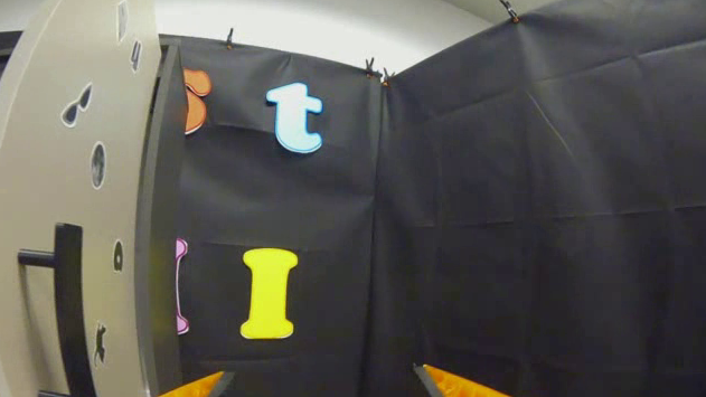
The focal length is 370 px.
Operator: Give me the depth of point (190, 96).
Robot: Approximately 97.2 centimeters
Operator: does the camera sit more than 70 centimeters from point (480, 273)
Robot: Yep
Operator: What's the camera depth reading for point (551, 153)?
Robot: Approximately 74.2 centimeters
